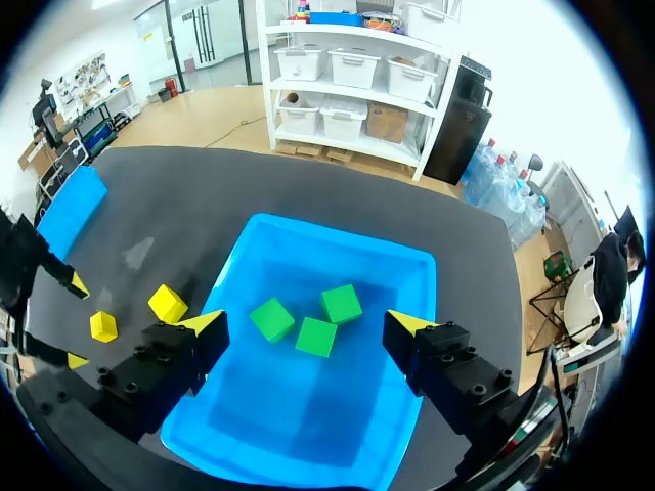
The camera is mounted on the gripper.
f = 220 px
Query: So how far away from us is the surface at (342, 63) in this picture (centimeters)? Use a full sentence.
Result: From the viewpoint of this photo, the surface at (342, 63) is 91.3 centimeters away.
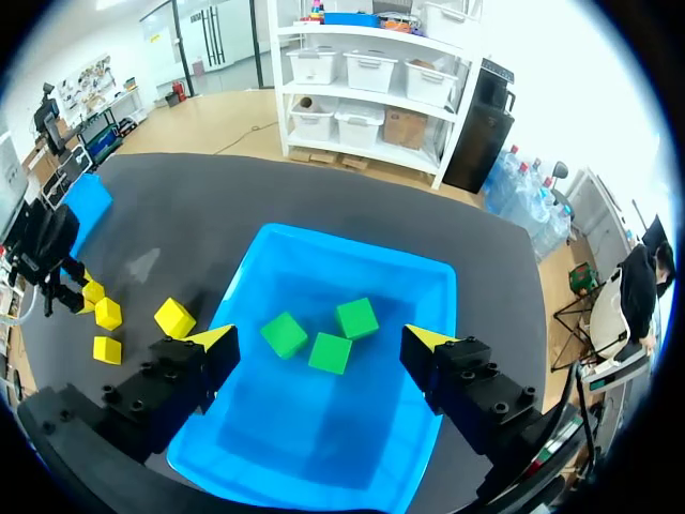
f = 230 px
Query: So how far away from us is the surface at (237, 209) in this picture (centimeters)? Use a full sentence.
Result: From the viewpoint of this photo, the surface at (237, 209) is 29.7 centimeters away.
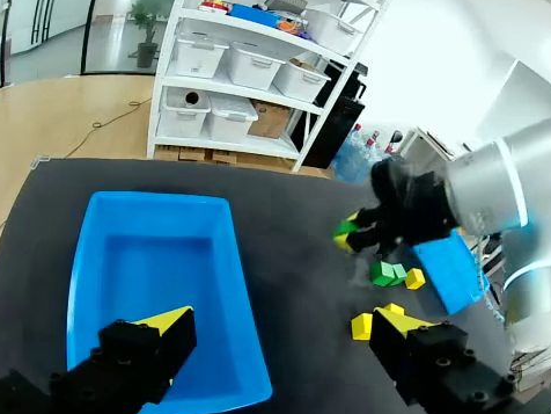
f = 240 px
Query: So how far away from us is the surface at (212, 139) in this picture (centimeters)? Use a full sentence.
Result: From the viewpoint of this photo, the surface at (212, 139) is 151.6 centimeters away.
